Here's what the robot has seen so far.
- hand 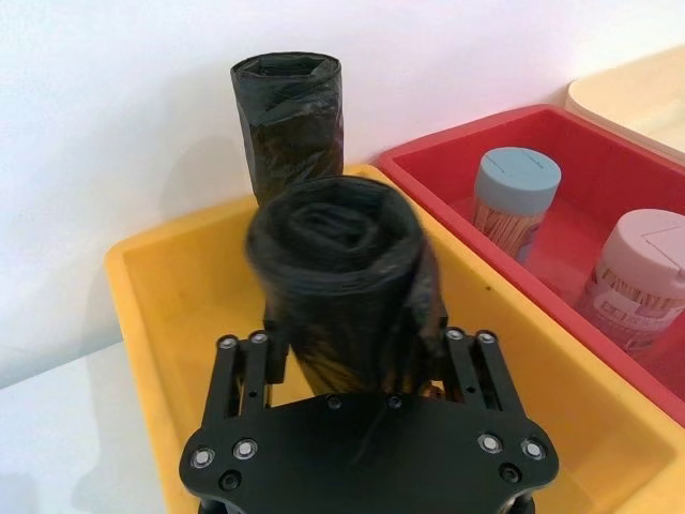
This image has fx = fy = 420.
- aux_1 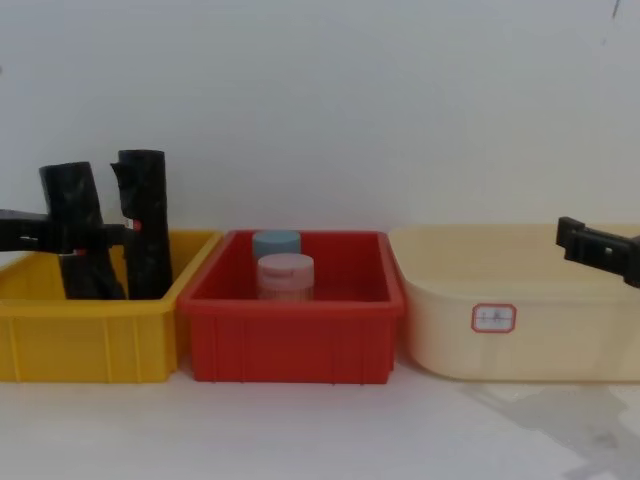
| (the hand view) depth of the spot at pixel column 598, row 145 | 13.0 inches |
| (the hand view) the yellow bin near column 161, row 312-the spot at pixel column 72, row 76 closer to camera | the spot at pixel column 72, row 76 |
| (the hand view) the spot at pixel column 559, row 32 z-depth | 13.3 inches |
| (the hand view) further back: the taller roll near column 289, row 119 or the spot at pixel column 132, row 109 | the spot at pixel column 132, row 109 |
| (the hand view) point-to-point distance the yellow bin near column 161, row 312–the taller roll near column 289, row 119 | 6.3 inches |
